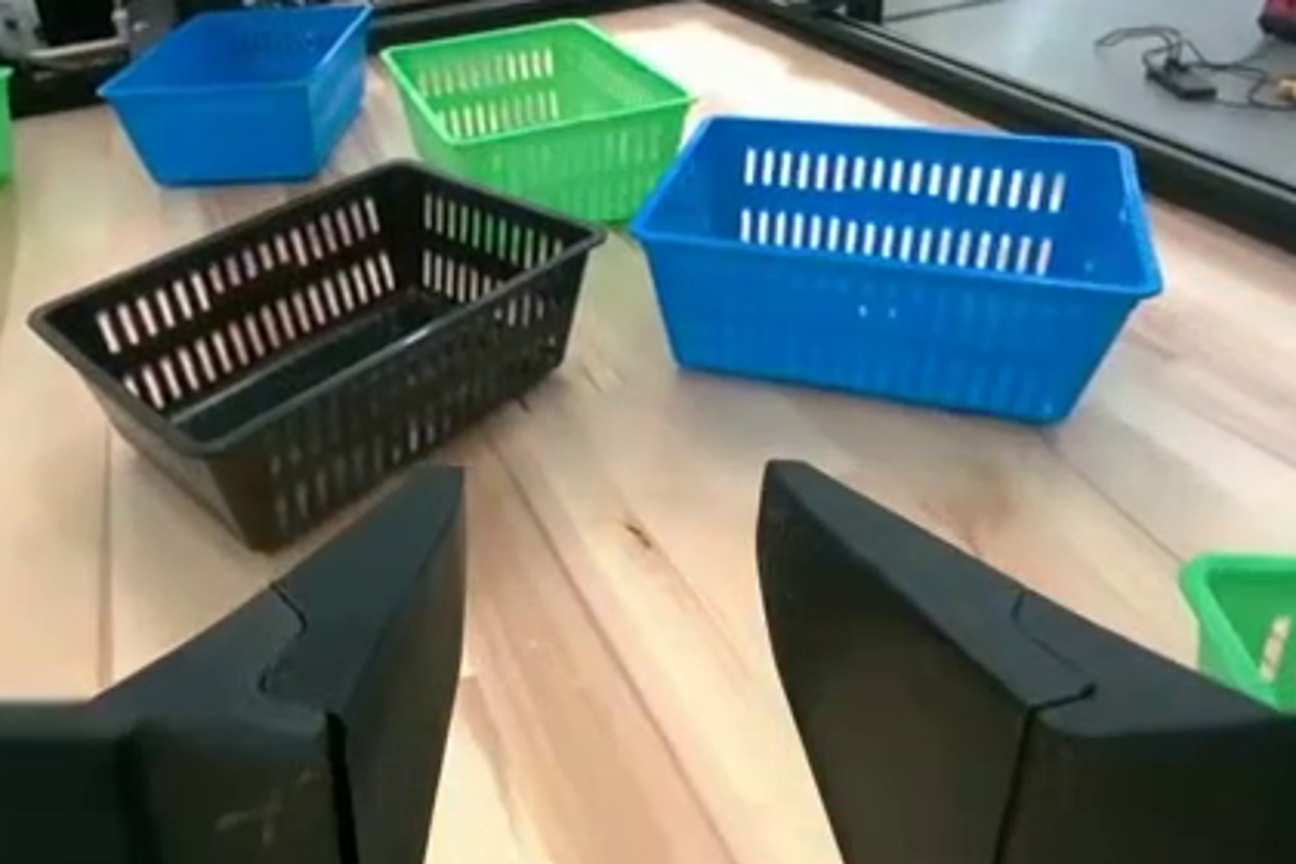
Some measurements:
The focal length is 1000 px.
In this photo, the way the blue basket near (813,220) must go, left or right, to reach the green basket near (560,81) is left.
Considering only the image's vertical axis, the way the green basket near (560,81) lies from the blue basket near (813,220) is up.
